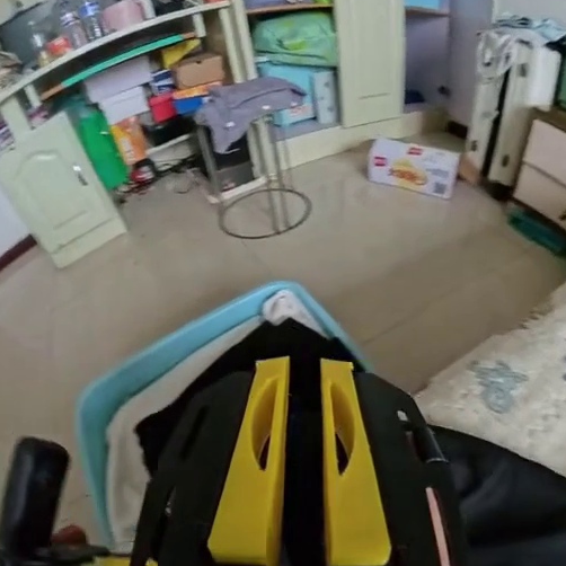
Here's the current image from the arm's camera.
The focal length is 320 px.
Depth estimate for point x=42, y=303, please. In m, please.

1.273

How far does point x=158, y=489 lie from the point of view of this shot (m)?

0.061

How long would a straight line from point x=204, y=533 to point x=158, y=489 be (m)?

0.017

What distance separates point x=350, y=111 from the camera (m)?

1.589

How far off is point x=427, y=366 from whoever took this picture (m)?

0.764

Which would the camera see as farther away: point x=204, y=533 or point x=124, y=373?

point x=124, y=373

